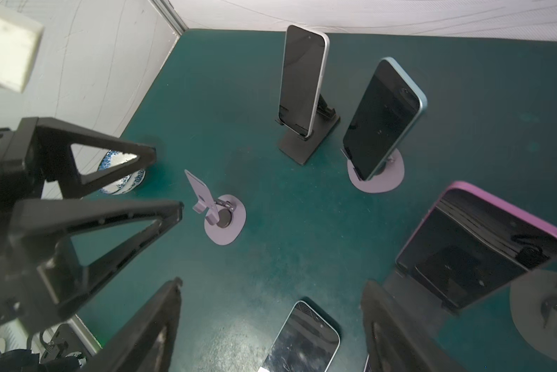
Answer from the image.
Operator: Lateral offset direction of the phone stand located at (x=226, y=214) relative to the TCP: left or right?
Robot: I'm going with left.
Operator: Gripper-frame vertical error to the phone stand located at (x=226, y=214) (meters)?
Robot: You'd move 0.198 meters down.
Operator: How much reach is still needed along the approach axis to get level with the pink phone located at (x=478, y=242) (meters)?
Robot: The pink phone located at (x=478, y=242): 0.079 meters.
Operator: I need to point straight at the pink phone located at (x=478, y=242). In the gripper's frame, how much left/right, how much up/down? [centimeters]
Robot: Shift 17.0 centimeters right and 5.6 centimeters down.
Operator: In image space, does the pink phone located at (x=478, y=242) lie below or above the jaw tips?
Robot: In the photo, the pink phone located at (x=478, y=242) is above the jaw tips.
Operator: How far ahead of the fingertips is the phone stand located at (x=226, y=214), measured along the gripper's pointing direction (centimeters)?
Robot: 28.7 centimeters more.
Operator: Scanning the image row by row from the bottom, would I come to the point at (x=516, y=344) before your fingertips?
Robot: Yes.
